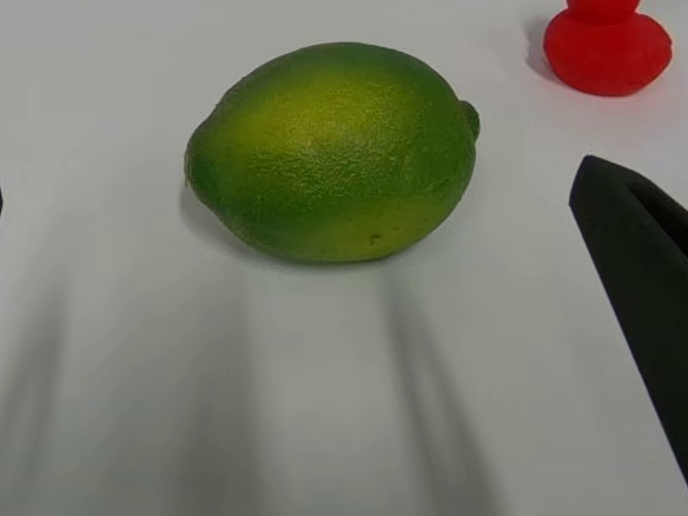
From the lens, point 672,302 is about 0.101 metres away.
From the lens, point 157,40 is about 0.346 metres away.
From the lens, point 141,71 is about 0.328 metres away.
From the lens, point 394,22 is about 0.354 metres away.
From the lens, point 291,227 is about 0.219 metres away.
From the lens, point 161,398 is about 0.210 metres away.
